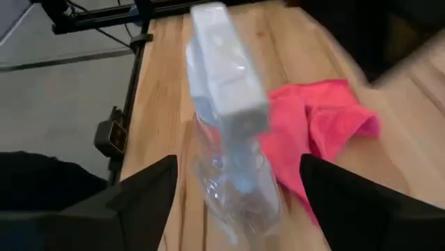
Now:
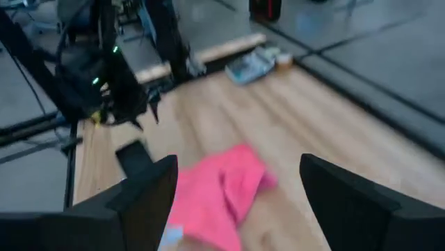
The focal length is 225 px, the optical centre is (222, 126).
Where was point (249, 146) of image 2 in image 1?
[347, 84]
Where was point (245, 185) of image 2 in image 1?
[338, 126]
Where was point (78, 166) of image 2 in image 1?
[144, 64]
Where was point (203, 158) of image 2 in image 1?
[284, 85]
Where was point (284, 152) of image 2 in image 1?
[397, 103]
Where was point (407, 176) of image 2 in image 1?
out of view
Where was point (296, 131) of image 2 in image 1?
[420, 81]
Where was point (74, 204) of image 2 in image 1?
[135, 99]
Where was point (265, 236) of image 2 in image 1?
hidden
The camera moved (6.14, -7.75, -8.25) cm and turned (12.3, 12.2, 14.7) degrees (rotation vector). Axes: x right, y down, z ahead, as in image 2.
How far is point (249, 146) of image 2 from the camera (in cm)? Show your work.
In image 1: (347, 84)
Lens distortion: small
Without the rotation = (347, 84) rotated by (-12.3, -12.2, -14.7) degrees = (281, 113)
Disparity in y = 113 − 146 = -33 px
Pixels from centre = 113 − 126 = -13 px
Depth = (focal length × move down − pixels from centre × move ahead) / disparity = (225 × (-7.75) − (-13) × (-8.25)) / (-33) = (-1743.75 − 107.25) / (-33) = -1851 / (-33) = 56.1 cm
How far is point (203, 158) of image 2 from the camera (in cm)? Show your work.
In image 1: (284, 85)
Lens distortion: small
Without the rotation = (284, 85) rotated by (-12.3, -12.2, -14.7) degrees = (229, 126)
Disparity in y = 126 − 158 = -32 px
Pixels from centre = 126 − 126 = 0 px
Depth = (focal length × move down − pixels from centre × move ahead) / disparity = (225 × (-7.75) − 0 × (-8.25)) / (-32) = (-1743.75 − 0) / (-32) = -1743.75 / (-32) = 54.5 cm
